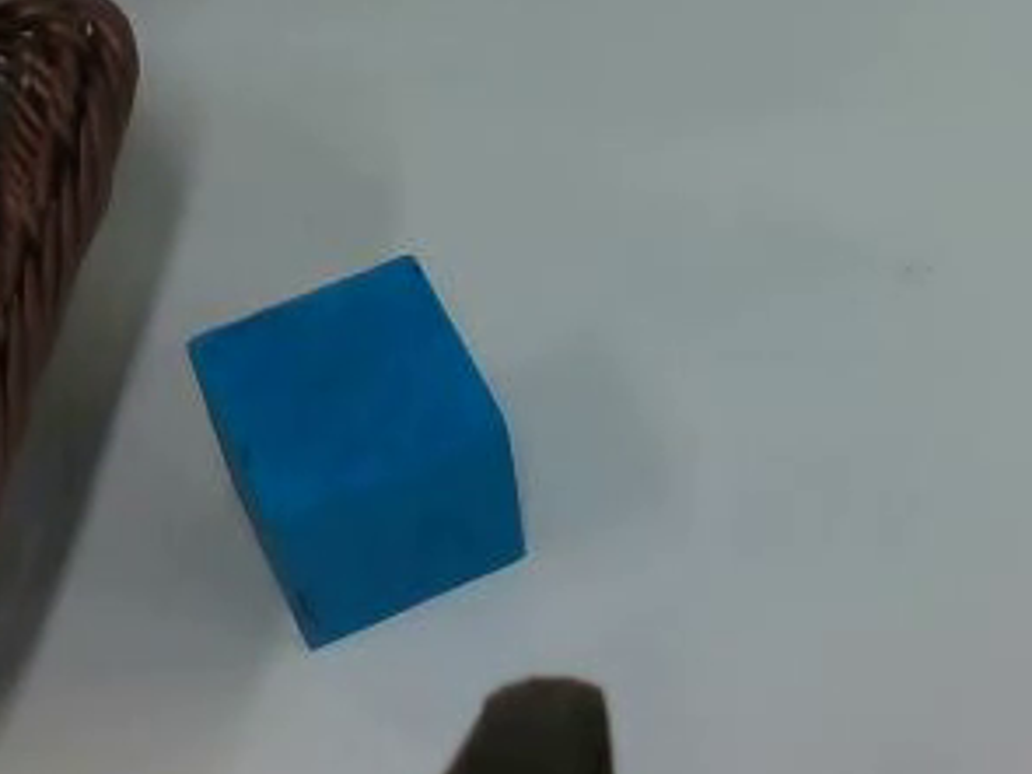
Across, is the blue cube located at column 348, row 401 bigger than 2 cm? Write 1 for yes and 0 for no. 1
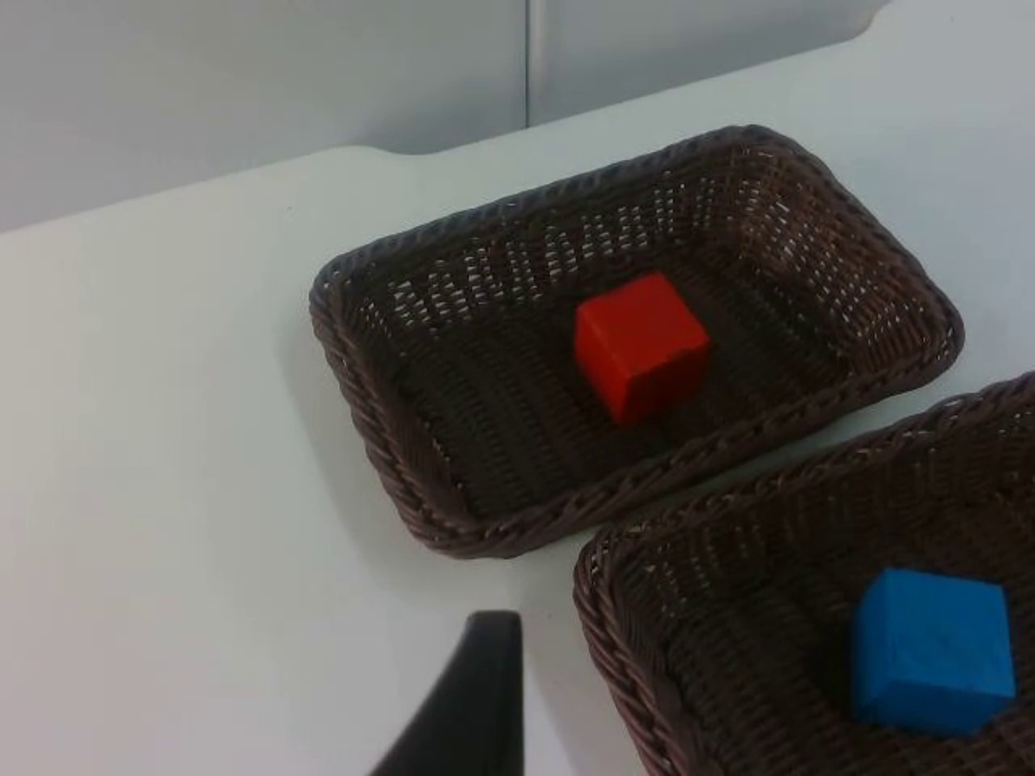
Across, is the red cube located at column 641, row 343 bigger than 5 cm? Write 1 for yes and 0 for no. 1
